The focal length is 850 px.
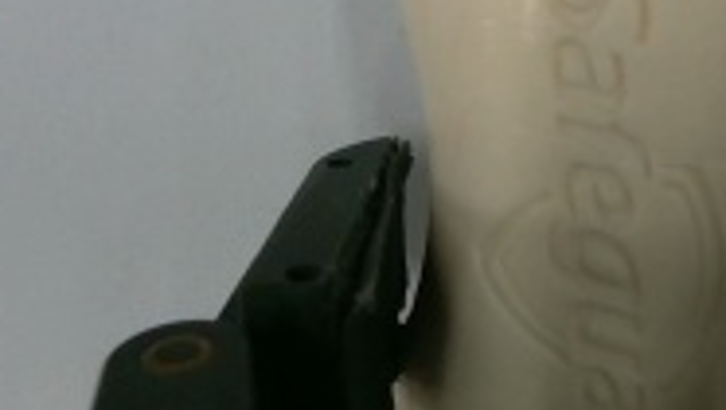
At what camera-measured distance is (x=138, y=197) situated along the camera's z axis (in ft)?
0.404

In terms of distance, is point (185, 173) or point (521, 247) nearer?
point (521, 247)

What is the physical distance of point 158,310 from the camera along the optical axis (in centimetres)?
12.8

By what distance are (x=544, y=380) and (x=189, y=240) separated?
0.062 metres

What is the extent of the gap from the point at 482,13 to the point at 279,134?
4.9 cm

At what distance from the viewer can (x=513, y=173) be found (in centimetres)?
7.4

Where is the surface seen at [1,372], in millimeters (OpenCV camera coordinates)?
(-51, 24, 137)

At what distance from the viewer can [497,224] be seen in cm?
7.6

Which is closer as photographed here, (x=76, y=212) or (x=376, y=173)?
(x=376, y=173)

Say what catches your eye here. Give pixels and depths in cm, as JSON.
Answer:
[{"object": "cream oval soap bar", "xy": [649, 158], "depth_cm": 6.9}]

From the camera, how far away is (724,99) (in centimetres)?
6.7

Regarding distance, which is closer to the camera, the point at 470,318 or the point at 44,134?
the point at 470,318

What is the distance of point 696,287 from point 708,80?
0.018 m

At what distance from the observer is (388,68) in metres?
0.109

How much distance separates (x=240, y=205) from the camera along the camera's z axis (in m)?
0.120

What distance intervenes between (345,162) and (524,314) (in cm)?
2.9

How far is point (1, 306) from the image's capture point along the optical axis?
0.134m

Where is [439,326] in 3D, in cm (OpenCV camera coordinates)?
(0.8, 1.2, 8.4)
